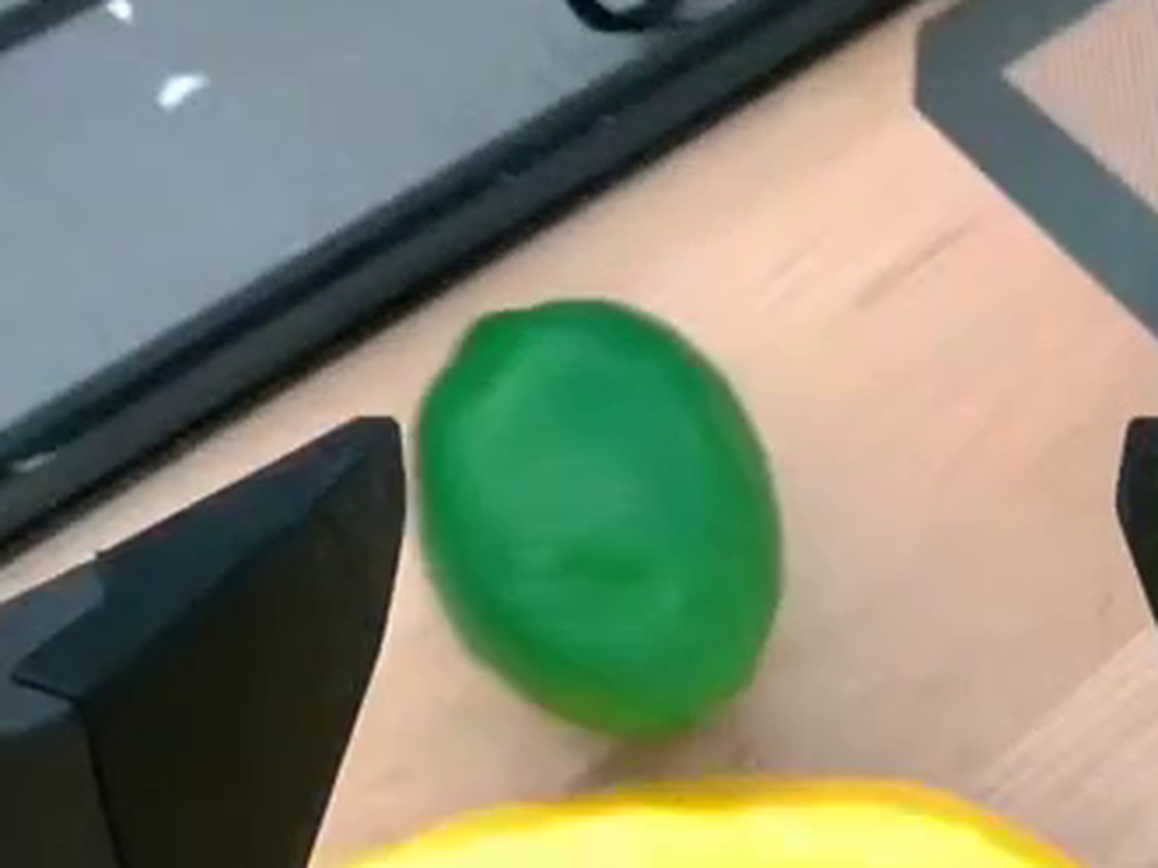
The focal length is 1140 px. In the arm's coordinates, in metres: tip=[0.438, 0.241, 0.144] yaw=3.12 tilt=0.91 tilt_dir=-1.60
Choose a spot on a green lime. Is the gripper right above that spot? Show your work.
Green lime: at (603, 516)
Spot straight below the gripper: (709, 709)
Gap right in the image: about -0.018 m
Gap up in the image: about 0.027 m
Image right, in the arm's axes = (cos(yaw), sin(yaw)) = (cos(3.12), sin(3.12)) = (-1.000, 0.022)
Image up, in the arm's axes = (-sin(yaw), cos(yaw)) = (-0.022, -1.000)
Move = gap right * image right + gap up * image up = -0.018 * (-1.000, 0.022) + 0.027 * (-0.022, -1.000) = (0.017, -0.027) m
Goal = tip + move = (0.438, 0.241) + (0.017, -0.027) = (0.455, 0.214) m
Length of the move = sqrt(0.017^2 + (-0.027)^2) = 0.032 m
Lined up (within 0.02 m)? 0.032 >= 0.02, so no
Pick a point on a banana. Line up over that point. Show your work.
Banana: at (715, 848)
Spot straight below the gripper: (709, 709)
Gap right in the image: about 0.000 m
Gap up in the image: about -0.022 m
Image right, in the arm's axes = (cos(yaw), sin(yaw)) = (cos(3.12), sin(3.12)) = (-1.000, 0.022)
Image up, in the arm's axes = (-sin(yaw), cos(yaw)) = (-0.022, -1.000)
Move = gap right * image right + gap up * image up = 0.000 * (-1.000, 0.022) + (-0.022) * (-0.022, -1.000) = (0.000, 0.022) m
Goal = tip + move = (0.438, 0.241) + (0.000, 0.022) = (0.438, 0.263) m
Length of the move = sqrt(0.000^2 + 0.022^2) = 0.022 m
Lined up before the move (within 0.02 m)? 0.022 >= 0.02, so no
